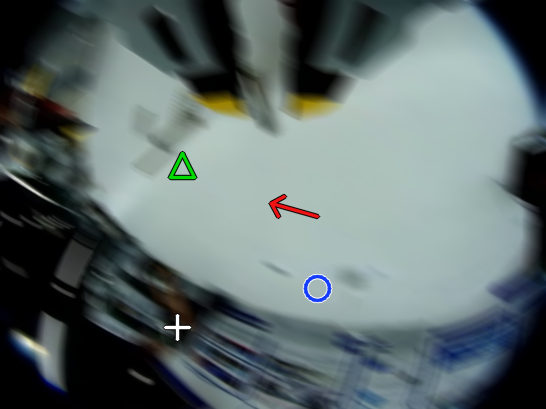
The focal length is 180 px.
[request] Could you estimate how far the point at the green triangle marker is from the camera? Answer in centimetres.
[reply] 24.3 centimeters
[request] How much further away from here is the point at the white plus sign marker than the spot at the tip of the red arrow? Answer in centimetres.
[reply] 73.8 centimeters
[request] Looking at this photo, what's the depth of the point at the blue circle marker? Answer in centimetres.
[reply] 38.0 centimeters
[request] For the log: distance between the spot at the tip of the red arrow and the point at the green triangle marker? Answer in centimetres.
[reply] 14.4 centimeters
